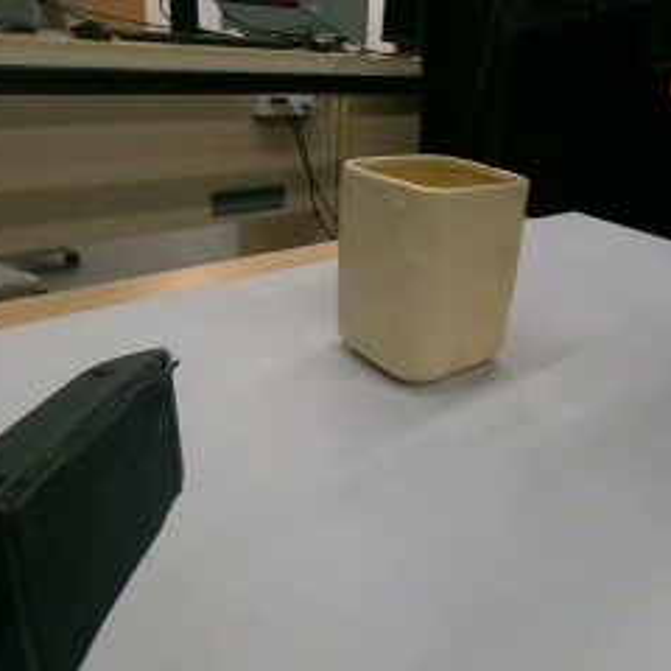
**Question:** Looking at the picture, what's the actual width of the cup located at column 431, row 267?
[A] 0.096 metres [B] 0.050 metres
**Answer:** [A]

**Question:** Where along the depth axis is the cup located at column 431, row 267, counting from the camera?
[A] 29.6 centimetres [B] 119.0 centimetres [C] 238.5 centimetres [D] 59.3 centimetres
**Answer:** [A]

